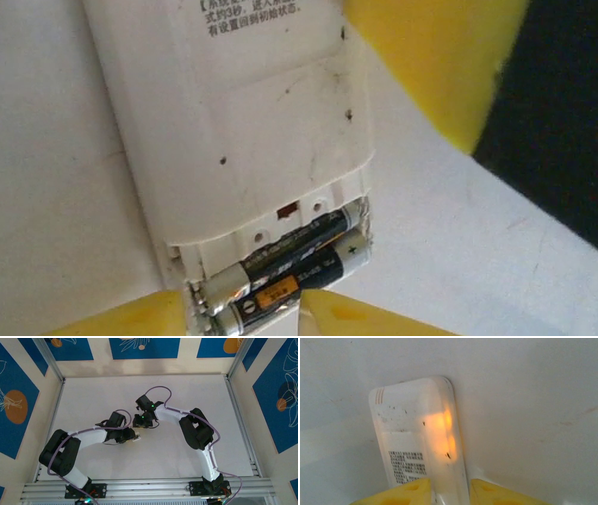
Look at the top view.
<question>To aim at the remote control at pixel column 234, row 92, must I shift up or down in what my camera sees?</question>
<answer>up</answer>
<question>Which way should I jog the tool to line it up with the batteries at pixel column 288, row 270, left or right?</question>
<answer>right</answer>
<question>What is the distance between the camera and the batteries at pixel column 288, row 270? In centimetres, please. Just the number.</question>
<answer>11</answer>
